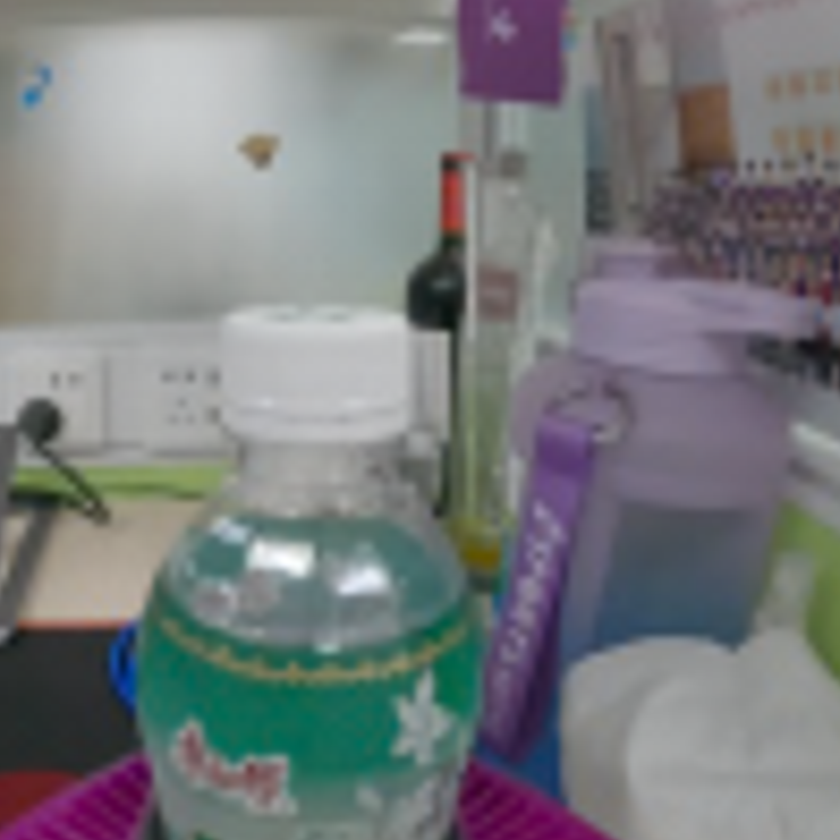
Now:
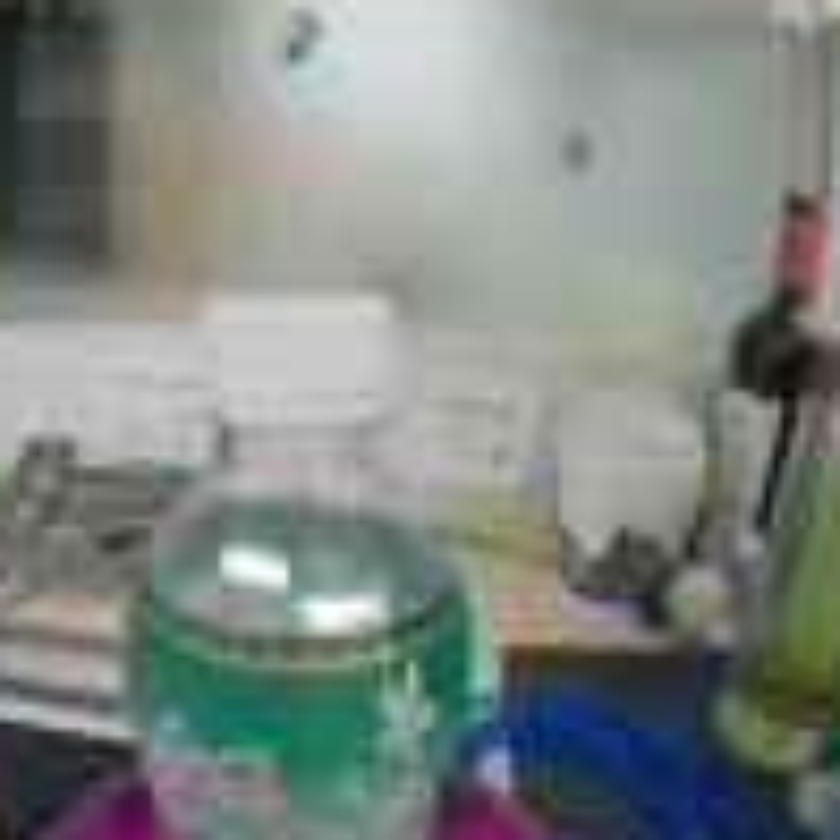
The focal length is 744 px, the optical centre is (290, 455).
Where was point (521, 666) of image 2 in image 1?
hidden
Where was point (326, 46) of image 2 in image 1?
[54, 91]
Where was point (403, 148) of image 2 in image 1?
[118, 168]
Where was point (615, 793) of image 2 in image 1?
hidden
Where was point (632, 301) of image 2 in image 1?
[323, 274]
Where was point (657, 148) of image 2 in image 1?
[335, 142]
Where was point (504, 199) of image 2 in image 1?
[204, 201]
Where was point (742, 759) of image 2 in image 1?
hidden
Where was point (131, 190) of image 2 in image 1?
out of view
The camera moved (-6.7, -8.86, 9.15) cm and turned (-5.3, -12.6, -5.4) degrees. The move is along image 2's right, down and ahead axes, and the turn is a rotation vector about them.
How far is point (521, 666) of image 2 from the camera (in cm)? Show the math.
In image 1: hidden, so can't triangulate
Depth ≈ 40.4 cm
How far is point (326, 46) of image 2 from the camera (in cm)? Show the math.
In image 1: (54, 91)
Lens distortion: too large to triangulate
Depth ≈ 44.8 cm
